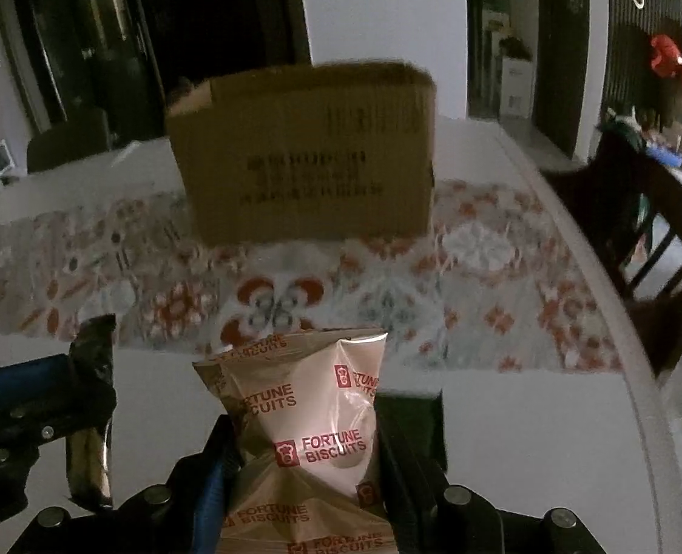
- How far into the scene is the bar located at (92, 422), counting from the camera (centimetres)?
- 11.3 cm
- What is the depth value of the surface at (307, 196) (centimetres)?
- 33.4 cm
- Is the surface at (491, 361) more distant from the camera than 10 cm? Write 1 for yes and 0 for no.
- 1
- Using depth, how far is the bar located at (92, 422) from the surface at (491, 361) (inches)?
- 9.6 in
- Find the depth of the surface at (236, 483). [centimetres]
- 8.0 cm
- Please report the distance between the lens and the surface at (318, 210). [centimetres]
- 34.4 cm
